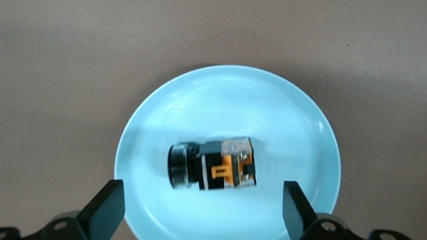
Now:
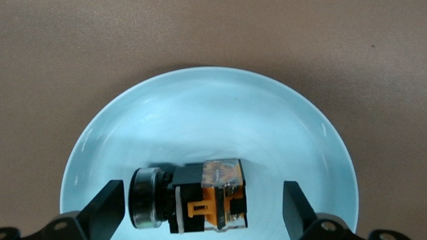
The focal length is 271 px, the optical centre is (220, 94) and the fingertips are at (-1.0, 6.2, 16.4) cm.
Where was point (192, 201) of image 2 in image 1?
[214, 166]
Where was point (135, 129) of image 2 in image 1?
[167, 116]
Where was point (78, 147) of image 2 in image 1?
[125, 132]
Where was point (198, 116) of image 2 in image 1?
[216, 104]
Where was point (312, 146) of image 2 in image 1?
[305, 126]
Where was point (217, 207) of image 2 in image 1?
[233, 170]
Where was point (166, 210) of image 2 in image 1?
[196, 173]
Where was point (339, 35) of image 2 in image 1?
[321, 38]
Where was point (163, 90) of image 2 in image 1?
[188, 85]
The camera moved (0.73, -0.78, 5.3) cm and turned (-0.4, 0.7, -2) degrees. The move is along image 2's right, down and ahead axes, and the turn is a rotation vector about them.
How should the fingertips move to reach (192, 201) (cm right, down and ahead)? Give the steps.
Same point in image 1: (214, 166)
Lens distortion: small
Without the rotation = (214, 166) rotated by (0.4, -0.7, 2) degrees = (208, 164)
Parallax in y = 164 - 201 = -37 px
Pixels from centre = 164 - 94 = 70 px
Depth = (focal length * move down - pixels from centre * move ahead) / parallax = (271 * (-0.78) - 70 * 5.3) / (-37) = (-211.38 - 371) / (-37) = -582.38 / (-37) = 15.7 cm
Right of the camera = (x - centre x) * depth / focal length = (192 - 220) * 15.7 / 271 = -1.6 cm
Down from the camera = (y - centre y) * depth / focal length = (201 - 94) * 15.7 / 271 = 6.2 cm
From the fingertips = (right, down, depth) - fingertips = (-1.6, 6.2, 15.7) - (-1.0, 6.2, 16.4) = (-0.6, 0.0, -0.7) cm
Between the fingers? yes
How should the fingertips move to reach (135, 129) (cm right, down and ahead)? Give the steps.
Same point in image 1: (167, 116)
Lens distortion: small
Without the rotation = (167, 116) rotated by (0.4, -0.7, 2) degrees = (163, 112)
Parallax in x = 163 - 135 = 28 px
Pixels from centre = 163 - 220 = -57 px
Depth = (focal length * move right - pixels from centre * move ahead) / parallax = (271 * 0.73 - (-57) * 5.3) / 28 = (197.83 - (-302.1)) / 28 = 499.93 / 28 = 17.9 cm
Right of the camera = (x - centre x) * depth / focal length = (135 - 220) * 17.9 / 271 = -5.6 cm
Down from the camera = (y - centre y) * depth / focal length = (129 - 94) * 17.9 / 271 = 2.3 cm
From the fingertips = (right, down, depth) - fingertips = (-5.6, 2.3, 17.9) - (-1.0, 6.2, 16.4) = (-4.6, -3.9, 1.5) cm
Between the fingers? no
